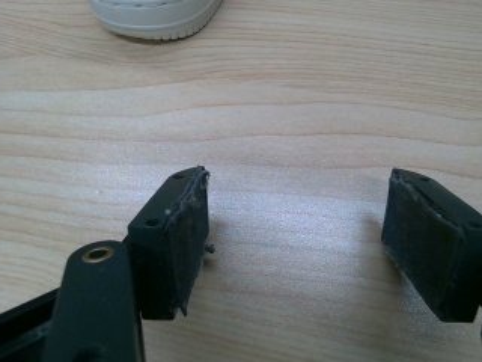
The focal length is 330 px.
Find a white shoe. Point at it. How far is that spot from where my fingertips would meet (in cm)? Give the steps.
Where the fingertips would meet: pixel (296, 199), depth ~ 11.2 cm
White shoe: pixel (148, 18), depth ~ 13.8 cm
Forward = object depth - fingertip depth = 13.8 - 11.2 = 2.6 cm
Right of the fingertips ~ -6.1 cm
Down from the fingertips ~ -7.5 cm
Total distance = sqrt(forward**2 + right**2 + down**2) = sqrt(2.6**2 + (-6.1)**2 + (-7.5)**2) = 10.0 cm
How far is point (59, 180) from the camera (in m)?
0.12
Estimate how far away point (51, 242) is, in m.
0.10
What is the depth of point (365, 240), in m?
0.11
